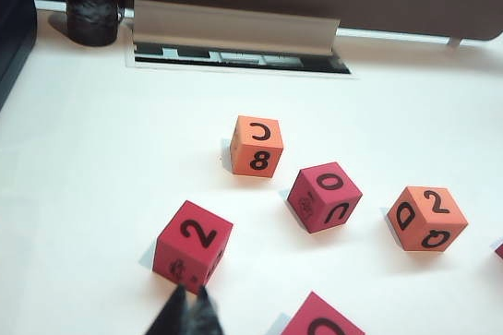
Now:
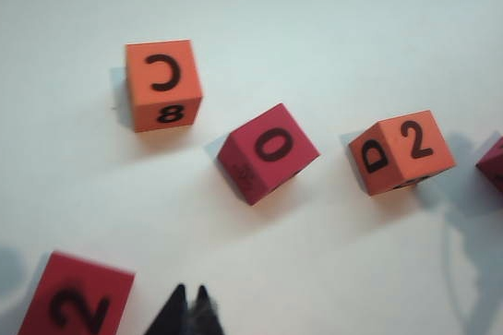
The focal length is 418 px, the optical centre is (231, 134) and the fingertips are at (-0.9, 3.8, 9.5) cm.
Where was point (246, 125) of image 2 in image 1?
[311, 168]
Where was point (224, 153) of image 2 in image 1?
[293, 192]
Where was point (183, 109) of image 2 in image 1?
[268, 157]
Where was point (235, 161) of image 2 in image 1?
[301, 194]
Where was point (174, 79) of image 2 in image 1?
[266, 136]
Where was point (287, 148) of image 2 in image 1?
[339, 185]
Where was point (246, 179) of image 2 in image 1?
[308, 207]
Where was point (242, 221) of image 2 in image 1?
[303, 241]
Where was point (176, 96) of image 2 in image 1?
[267, 144]
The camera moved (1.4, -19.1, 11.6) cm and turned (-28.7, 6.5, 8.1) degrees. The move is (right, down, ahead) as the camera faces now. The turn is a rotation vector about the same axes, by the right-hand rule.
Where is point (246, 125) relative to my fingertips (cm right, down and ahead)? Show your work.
In image 1: (311, 168)
Lens distortion: small
Without the rotation = (311, 168) rotated by (28.7, -6.5, -8.1) degrees = (256, -60)
Disparity in y = -60 − 125 = -185 px
Pixels from centre = -60 − 134 = -194 px
Depth = (focal length × move down − pixels from centre × move ahead) / disparity = (418 × (-19.1) − (-194) × 11.6) / (-185) = (-7983.8 − (-2250.4)) / (-185) = -5733.4 / (-185) = 31.0 cm
Right of the camera = (x − centre x) × depth / focal length = (246 − 231) × 31.0 / 418 = 1.1 cm
Down from the camera = (y − centre y) × depth / focal length = (125 − 134) × 31.0 / 418 = -0.7 cm
Offset = (right, down, depth) − fingertips = (1.1, -0.7, 31.0) − (-0.9, 3.8, 9.5) = (2.0, -4.5, 21.5) cm
Between the fingers? no
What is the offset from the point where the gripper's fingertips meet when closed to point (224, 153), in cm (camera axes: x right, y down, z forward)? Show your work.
In image 1: (293, 192)
Lens distortion: small
Without the rotation = (293, 192) rotated by (28.7, -6.5, -8.1) degrees = (239, -30)
Disparity in y = -30 − 153 = -183 px
Pixels from centre = -30 − 134 = -164 px
Depth = (focal length × move down − pixels from centre × move ahead) / disparity = (418 × (-19.1) − (-164) × 11.6) / (-183) = (-7983.8 − (-1902.4)) / (-183) = -6081.4 / (-183) = 33.2 cm
Right of the camera = (x − centre x) × depth / focal length = (224 − 231) × 33.2 / 418 = -0.6 cm
Down from the camera = (y − centre y) × depth / focal length = (153 − 134) × 33.2 / 418 = 1.5 cm
Offset = (right, down, depth) − fingertips = (-0.6, 1.5, 33.2) − (-0.9, 3.8, 9.5) = (0.3, -2.3, 23.7) cm
Between the fingers? no
